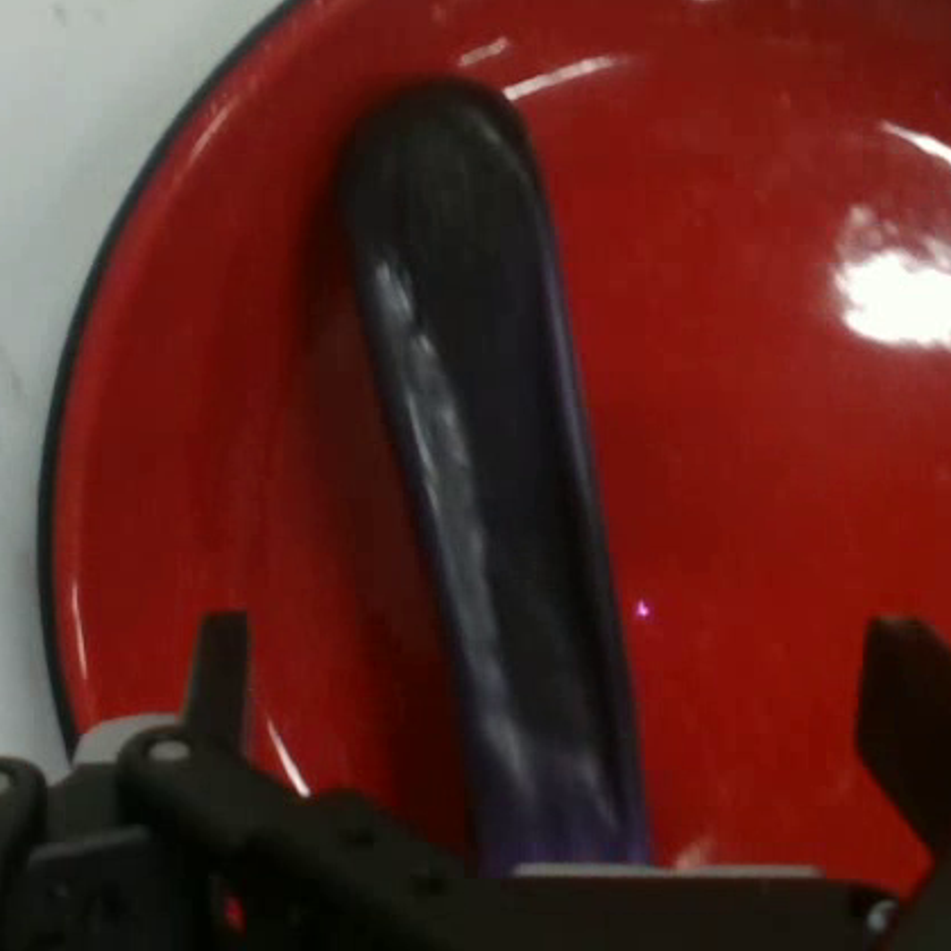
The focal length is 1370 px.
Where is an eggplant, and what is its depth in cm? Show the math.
Location: (487, 524)
Endpoints: (415, 499), (592, 463)
Apparent size = √((592 - 415)² + (499 - 463)²) = 181 px
Actual size ≈ 3.3 cm
Depth = focal length × actual size / apparent size = 1370 × 3.3 / 181 = 25.0 cm
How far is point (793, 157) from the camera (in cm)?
26.6
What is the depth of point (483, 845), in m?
0.245
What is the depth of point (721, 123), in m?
0.268
